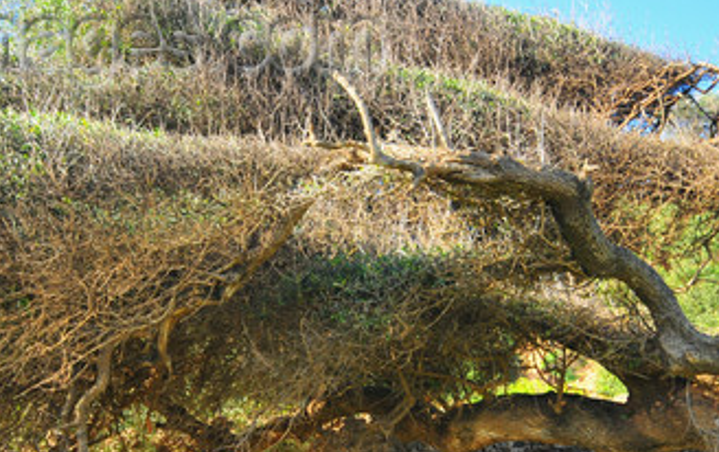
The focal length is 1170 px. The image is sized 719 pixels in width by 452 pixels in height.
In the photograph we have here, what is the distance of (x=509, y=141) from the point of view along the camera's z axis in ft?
40.0

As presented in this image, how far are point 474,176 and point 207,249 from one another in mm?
2070

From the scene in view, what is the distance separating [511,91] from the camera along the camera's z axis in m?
14.3

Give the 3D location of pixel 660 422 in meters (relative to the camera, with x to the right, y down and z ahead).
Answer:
(2.60, 1.70, 10.16)

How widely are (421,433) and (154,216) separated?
3701 mm

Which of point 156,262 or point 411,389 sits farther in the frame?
point 411,389

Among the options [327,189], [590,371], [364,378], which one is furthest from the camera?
[590,371]

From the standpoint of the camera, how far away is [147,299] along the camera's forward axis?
28.4ft

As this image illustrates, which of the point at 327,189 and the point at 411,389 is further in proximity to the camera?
the point at 411,389

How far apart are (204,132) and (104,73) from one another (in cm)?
125

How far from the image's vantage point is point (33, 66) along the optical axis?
1223 cm

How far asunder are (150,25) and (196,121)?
67.7 inches

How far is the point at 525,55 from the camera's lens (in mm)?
16198

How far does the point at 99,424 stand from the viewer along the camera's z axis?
1030cm

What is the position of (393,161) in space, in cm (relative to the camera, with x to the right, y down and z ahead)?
(23, -45, 818)

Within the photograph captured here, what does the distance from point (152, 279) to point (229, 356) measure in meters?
1.69

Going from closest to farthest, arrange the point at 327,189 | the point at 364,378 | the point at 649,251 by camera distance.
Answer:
1. the point at 327,189
2. the point at 364,378
3. the point at 649,251

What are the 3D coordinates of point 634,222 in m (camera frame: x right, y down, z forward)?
(2.80, -0.03, 12.09)

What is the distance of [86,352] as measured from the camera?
890cm

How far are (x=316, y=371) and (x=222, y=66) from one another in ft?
15.8

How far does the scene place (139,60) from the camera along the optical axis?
1349 cm

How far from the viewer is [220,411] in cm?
1167

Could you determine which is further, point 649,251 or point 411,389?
point 649,251
